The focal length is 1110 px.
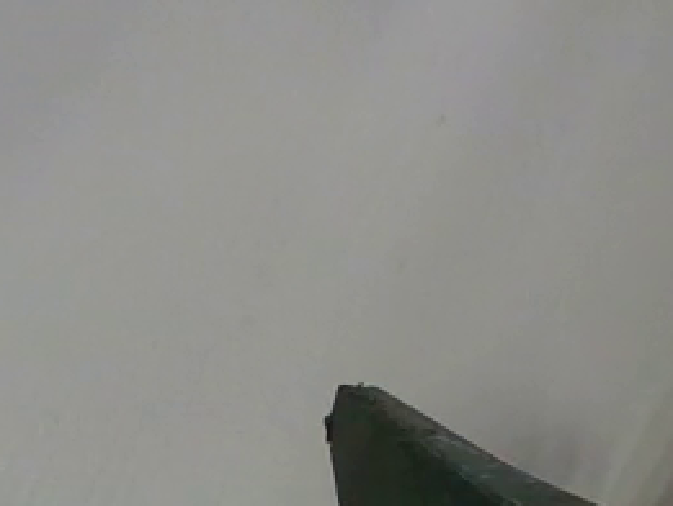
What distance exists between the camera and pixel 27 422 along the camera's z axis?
8.25 inches

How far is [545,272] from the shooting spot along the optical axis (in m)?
0.280

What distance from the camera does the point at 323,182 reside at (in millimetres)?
246

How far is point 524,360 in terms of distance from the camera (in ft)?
0.912

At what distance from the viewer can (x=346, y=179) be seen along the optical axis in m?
0.249

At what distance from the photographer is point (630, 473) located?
0.298m

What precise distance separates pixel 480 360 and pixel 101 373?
9.4 cm

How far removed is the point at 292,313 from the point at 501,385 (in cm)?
5.9

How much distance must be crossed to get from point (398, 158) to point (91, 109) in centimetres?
7.3

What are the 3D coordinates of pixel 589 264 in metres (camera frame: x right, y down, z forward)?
(0.057, 0.003, 0.288)

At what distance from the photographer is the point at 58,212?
0.695 feet

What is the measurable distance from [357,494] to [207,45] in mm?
116

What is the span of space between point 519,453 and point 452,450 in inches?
6.30

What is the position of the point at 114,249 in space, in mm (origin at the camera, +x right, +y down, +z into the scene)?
(-44, -1, 219)

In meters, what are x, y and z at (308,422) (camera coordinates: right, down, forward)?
(-0.007, 0.037, 0.245)

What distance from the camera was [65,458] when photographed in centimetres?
21.4

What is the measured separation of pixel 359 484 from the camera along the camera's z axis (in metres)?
0.142
